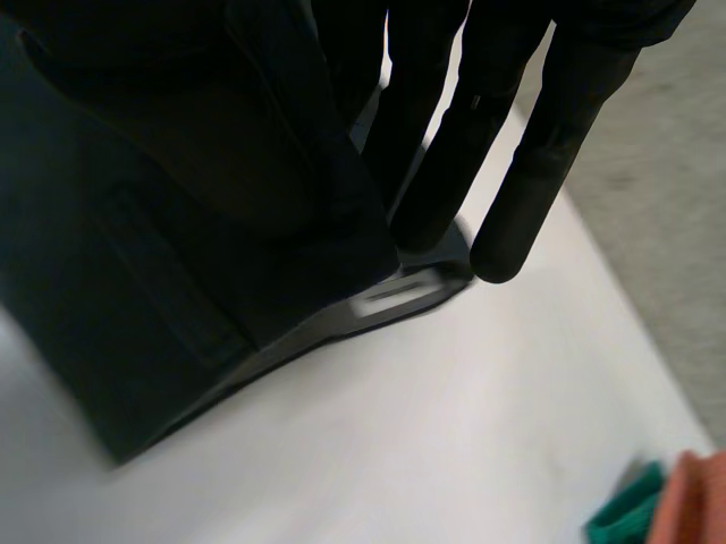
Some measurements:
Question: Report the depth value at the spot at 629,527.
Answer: around 304 millimetres

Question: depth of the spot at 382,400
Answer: around 257 millimetres

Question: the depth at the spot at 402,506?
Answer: around 234 millimetres

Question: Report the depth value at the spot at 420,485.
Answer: around 248 millimetres

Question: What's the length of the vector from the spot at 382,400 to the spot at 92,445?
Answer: around 147 millimetres

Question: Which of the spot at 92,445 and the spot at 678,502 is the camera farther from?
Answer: the spot at 678,502

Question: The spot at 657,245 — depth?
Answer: around 605 millimetres

